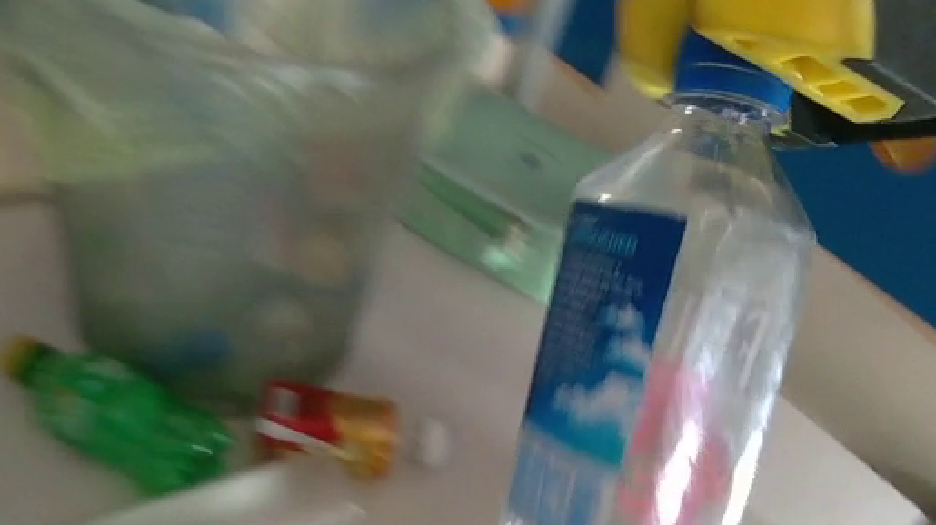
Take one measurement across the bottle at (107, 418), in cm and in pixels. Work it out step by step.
True size ~ 5.6 cm
Opposite edges: (87, 453), (134, 373)
Size in pixels = sqrt((134 - 87)**2 + (453 - 373)**2) = 93 px
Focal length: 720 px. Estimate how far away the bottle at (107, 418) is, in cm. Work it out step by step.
Depth = focal length * true size / size in pixels = 720 * 5.6 / 93 = 43.4 cm
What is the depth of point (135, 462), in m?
0.435
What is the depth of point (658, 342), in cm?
16.4
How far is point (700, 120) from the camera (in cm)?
17.7
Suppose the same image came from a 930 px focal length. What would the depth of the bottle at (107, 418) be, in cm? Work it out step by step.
Depth = focal length * true size / size in pixels = 930 * 5.6 / 93 = 56.0 cm
